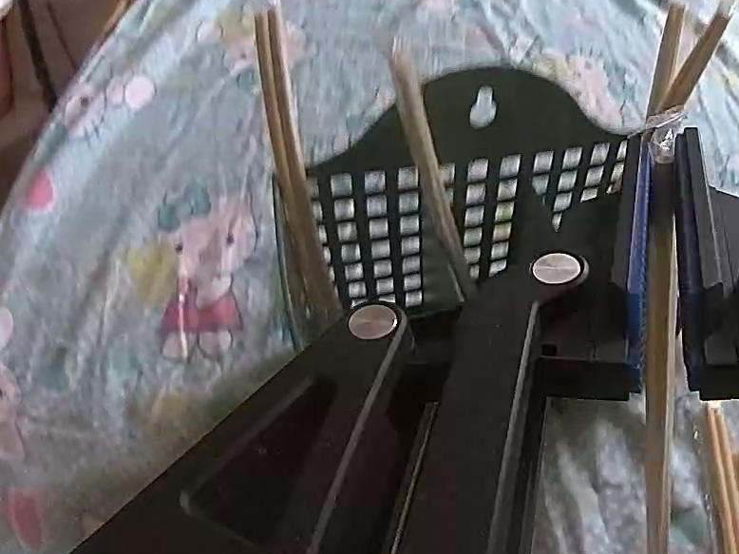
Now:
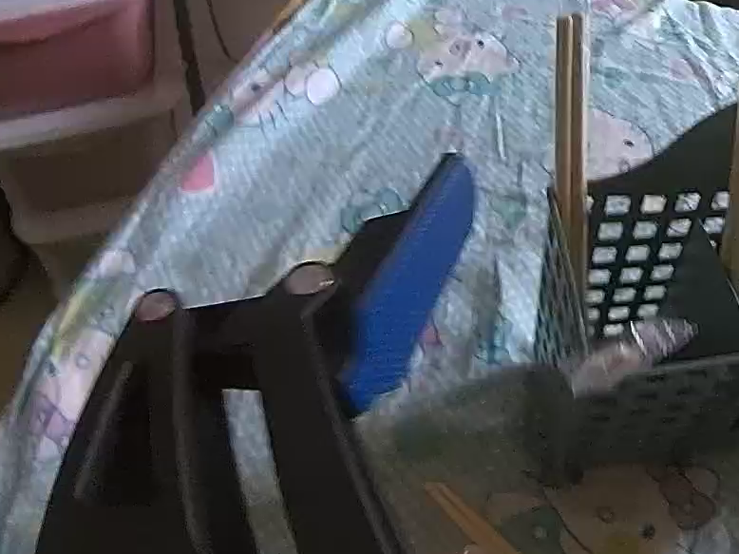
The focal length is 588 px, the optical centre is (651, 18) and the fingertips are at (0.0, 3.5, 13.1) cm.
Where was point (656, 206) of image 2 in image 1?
[378, 182]
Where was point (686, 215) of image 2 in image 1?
[409, 190]
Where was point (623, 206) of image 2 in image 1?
[347, 185]
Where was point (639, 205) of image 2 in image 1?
[361, 183]
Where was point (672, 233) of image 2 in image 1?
[403, 207]
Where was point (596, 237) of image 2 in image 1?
[333, 216]
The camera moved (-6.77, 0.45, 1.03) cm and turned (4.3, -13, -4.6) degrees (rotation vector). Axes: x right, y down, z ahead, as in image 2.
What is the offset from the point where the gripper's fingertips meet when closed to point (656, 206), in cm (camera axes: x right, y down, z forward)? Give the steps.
Same point in image 1: (378, 182)
Lens distortion: too large to triangulate
Depth by eye ≈ 21.7 cm
Right of the camera ≈ 0.2 cm
Down from the camera ≈ 7.2 cm
Offset = (right, down, depth) - fingertips = (0.2, 7.2, 21.7) - (0.0, 3.5, 13.1) = (0.2, 3.7, 8.6) cm
Is that point where the fingertips would close? no
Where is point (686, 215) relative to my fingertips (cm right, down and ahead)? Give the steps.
Same point in image 1: (409, 190)
Lens distortion: too large to triangulate
Depth by eye ≈ 22.3 cm
Right of the camera ≈ 1.4 cm
Down from the camera ≈ 7.8 cm
Offset = (right, down, depth) - fingertips = (1.4, 7.8, 22.3) - (0.0, 3.5, 13.1) = (1.4, 4.3, 9.2) cm
Is that point where the fingertips would close? no
